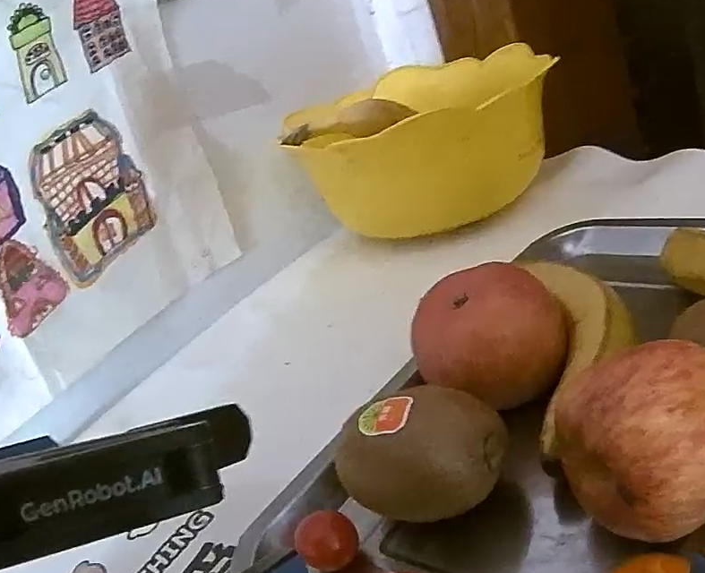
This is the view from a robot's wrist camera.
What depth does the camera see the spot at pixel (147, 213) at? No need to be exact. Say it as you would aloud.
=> Eighteen inches
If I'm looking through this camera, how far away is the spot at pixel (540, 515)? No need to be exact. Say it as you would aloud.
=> Nine inches
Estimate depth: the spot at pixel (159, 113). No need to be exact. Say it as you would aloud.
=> Nineteen inches
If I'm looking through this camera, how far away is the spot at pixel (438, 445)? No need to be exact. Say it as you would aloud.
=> Nine inches
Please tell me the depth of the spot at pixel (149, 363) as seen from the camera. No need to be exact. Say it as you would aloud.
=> Nineteen inches
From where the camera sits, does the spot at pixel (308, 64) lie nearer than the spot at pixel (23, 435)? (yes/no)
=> No
